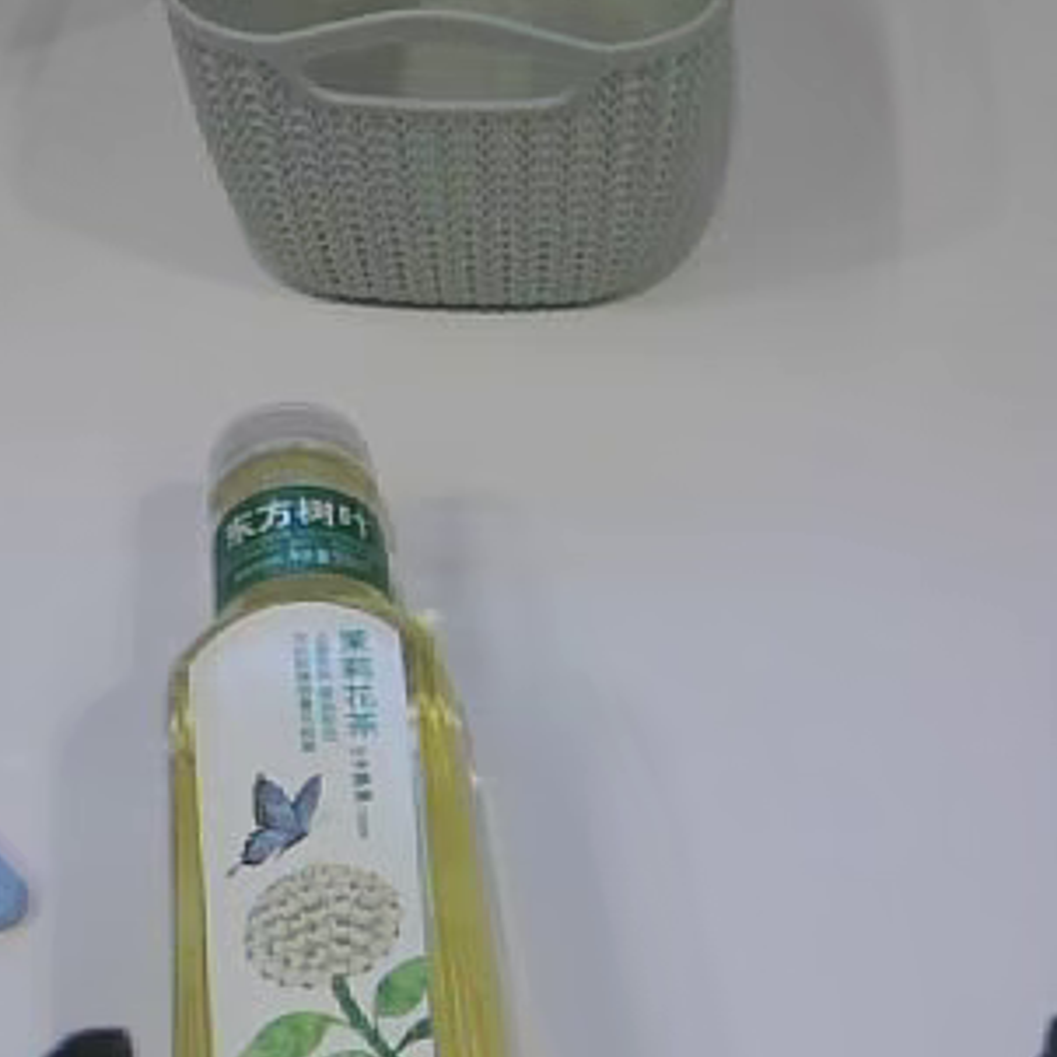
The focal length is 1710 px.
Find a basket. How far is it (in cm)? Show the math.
Location: (449, 99)
Edge pixels: (197, 124), (729, 124)
Size in pixels = 729 - 197 = 532 px
True size ~ 14.5 cm
Depth = focal length * true size / size in pixels = 1710 * 14.5 / 532 = 46.6 cm
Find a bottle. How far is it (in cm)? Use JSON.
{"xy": [334, 883], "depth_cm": 31.5}
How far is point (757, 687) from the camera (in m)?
0.424
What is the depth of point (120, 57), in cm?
58.2
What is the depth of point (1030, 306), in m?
0.513
